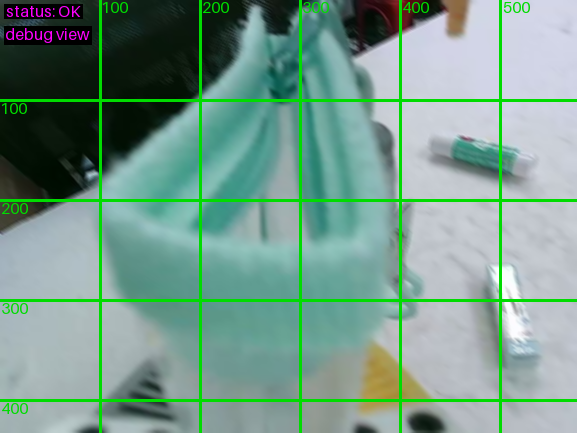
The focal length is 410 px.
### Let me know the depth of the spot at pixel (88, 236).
About 42.2 cm.

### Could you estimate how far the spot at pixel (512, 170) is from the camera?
29.9 cm or so.

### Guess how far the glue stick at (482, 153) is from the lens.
I'd say 31.3 cm.

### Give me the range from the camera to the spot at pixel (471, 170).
Close to 32.9 cm.

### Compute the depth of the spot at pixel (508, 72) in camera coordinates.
40.1 cm, roughly.

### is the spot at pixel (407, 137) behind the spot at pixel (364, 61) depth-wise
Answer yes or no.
no

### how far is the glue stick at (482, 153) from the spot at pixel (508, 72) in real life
Best guess: 14.5 cm.

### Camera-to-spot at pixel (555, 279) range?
It's roughly 24.9 cm from the lens.

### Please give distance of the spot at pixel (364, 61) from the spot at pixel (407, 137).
Best guess: 16.5 cm.

